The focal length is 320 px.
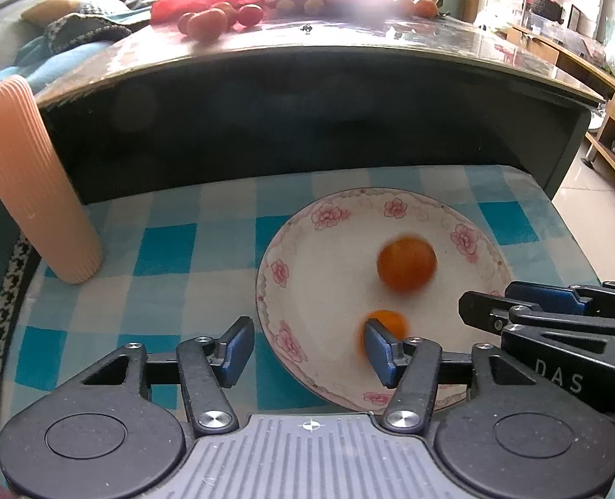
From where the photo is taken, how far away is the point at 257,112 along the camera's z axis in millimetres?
258

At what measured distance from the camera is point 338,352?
204mm

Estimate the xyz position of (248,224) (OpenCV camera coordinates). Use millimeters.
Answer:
(-54, -22, 287)

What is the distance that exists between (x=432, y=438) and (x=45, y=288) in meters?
0.335

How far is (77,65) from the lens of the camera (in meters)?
0.281

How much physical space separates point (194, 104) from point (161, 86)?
0.112ft

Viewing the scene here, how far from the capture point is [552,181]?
34.6 cm

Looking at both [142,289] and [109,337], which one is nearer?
[109,337]

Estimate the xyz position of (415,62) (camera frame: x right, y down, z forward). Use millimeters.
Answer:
(90, -157, 224)

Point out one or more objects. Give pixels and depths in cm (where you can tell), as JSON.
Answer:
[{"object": "dark table", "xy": [354, 49], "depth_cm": 21.2}, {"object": "ribbed peach cylinder", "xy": [26, 176]}, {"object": "smaller orange fruit", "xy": [391, 321]}]

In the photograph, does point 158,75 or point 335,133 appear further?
point 335,133

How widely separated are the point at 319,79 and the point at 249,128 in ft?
0.252

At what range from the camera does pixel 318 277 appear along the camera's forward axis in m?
0.240

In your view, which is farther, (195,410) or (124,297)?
(124,297)

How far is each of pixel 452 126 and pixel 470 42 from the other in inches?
5.12

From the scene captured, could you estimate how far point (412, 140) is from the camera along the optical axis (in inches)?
11.62

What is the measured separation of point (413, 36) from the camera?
25.3cm

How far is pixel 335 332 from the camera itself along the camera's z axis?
0.213 meters
